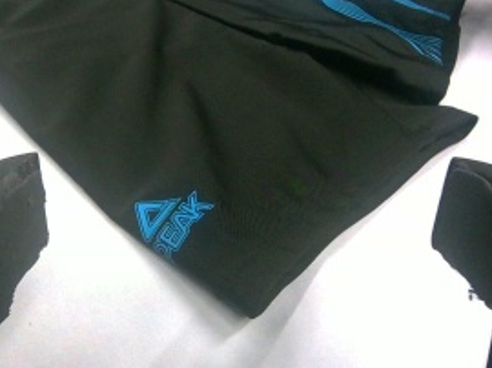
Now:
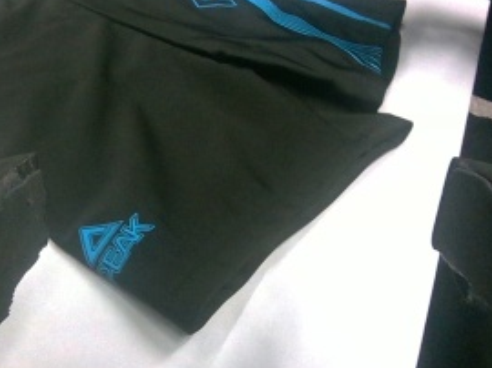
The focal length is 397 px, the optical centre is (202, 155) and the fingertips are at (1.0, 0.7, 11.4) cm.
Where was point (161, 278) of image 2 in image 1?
[222, 259]
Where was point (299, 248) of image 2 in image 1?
[359, 237]
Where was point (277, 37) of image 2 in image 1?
[334, 22]
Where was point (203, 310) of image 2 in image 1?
[265, 295]
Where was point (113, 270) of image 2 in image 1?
[172, 248]
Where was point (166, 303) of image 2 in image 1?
[227, 284]
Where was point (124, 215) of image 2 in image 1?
[182, 193]
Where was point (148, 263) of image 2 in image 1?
[208, 242]
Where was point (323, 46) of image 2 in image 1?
[382, 33]
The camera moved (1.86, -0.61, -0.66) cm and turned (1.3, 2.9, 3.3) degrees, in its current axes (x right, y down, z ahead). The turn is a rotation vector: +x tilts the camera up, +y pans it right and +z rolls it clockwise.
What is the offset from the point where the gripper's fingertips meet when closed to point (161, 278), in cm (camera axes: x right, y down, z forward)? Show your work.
Match in image 1: (222, 259)
Lens distortion: small
Corrected for the turn = (222, 259) rotated by (-1.3, -2.9, -3.3) degrees = (208, 268)
Shift in x = 208 - 161 = 47 px
Pixels from centre = 208 - 202 = 6 px
Depth = (focal length * move right - pixels from centre * move ahead) / shift = (397 * 1.86 - 6 * (-0.66)) / 47 = (738.42 - (-3.96)) / 47 = 742.38 / 47 = 15.8 cm
Right of the camera = (x - centre x) * depth / focal length = (161 - 202) * 15.8 / 397 = -1.6 cm
Down from the camera = (y - centre y) * depth / focal length = (278 - 155) * 15.8 / 397 = 4.9 cm
Offset = (right, down, depth) - fingertips = (-1.6, 4.9, 15.8) - (1.0, 0.7, 11.4) = (-2.6, 4.2, 4.4) cm
Would the fingertips close on that exact spot? no
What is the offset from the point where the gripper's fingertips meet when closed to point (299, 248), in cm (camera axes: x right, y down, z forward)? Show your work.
Match in image 1: (359, 237)
Lens distortion: small
Corrected for the turn = (359, 237) rotated by (-1.3, -2.9, -3.3) degrees = (341, 236)
Shift in x = 341 - 299 = 42 px
Pixels from centre = 341 - 202 = 139 px
Depth = (focal length * move right - pixels from centre * move ahead) / shift = (397 * 1.86 - 139 * (-0.66)) / 42 = (738.42 - (-91.74)) / 42 = 830.16 / 42 = 19.8 cm
Right of the camera = (x - centre x) * depth / focal length = (299 - 202) * 19.8 / 397 = 4.8 cm
Down from the camera = (y - centre y) * depth / focal length = (248 - 155) * 19.8 / 397 = 4.6 cm
Offset = (right, down, depth) - fingertips = (4.8, 4.6, 19.8) - (1.0, 0.7, 11.4) = (3.8, 3.9, 8.4) cm
Would the fingertips close on that exact spot? no
